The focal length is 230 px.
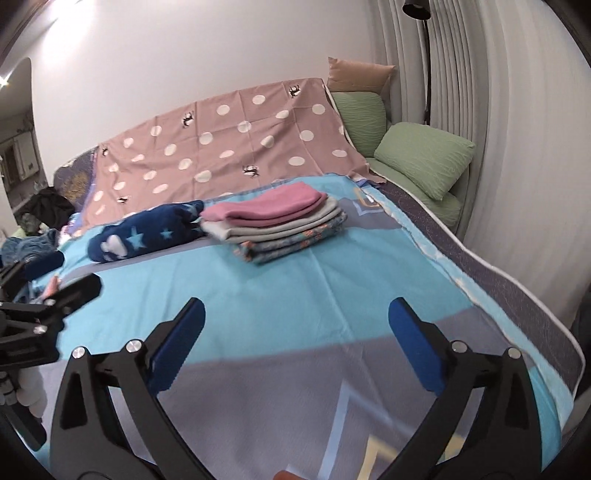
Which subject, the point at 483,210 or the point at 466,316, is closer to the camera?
the point at 466,316

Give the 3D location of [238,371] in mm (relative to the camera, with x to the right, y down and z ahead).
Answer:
(-61, 146, 205)

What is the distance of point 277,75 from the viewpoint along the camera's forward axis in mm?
1082

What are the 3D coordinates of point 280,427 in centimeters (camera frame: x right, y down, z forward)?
(-1.4, 17.7, 15.1)

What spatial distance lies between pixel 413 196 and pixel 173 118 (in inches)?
48.60

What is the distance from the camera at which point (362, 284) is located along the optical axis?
0.32 m

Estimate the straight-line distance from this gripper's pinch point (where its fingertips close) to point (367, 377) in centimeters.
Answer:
14.7

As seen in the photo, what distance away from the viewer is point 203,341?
0.24 m

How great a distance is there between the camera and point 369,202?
58.7 cm

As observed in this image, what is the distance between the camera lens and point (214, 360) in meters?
0.22

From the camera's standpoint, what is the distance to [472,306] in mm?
276

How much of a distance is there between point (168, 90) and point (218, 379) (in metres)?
1.43

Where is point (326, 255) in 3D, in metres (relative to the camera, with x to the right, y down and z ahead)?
(0.051, 0.035, 0.379)

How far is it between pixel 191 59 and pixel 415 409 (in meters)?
1.60

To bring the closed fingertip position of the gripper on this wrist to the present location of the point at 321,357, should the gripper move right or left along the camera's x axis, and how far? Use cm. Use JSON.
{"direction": "right", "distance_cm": 2.7}

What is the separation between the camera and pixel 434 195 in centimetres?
73.4

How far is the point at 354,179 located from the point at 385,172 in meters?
0.33

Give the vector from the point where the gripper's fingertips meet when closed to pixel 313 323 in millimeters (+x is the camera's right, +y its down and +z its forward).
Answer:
(19, 70, 129)

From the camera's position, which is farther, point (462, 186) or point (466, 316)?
point (462, 186)

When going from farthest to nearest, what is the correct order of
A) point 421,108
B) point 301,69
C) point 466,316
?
point 301,69
point 421,108
point 466,316

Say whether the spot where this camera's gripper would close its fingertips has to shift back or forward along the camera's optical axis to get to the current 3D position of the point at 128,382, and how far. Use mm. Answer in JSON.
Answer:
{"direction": "back", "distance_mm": 86}

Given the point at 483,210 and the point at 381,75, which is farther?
the point at 381,75

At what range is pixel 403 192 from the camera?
2.328ft

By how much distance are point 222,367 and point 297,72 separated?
1.42 m

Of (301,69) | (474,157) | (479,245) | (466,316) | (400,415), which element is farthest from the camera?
(301,69)

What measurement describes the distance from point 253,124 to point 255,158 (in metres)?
0.23

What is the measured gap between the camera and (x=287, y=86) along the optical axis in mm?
1072
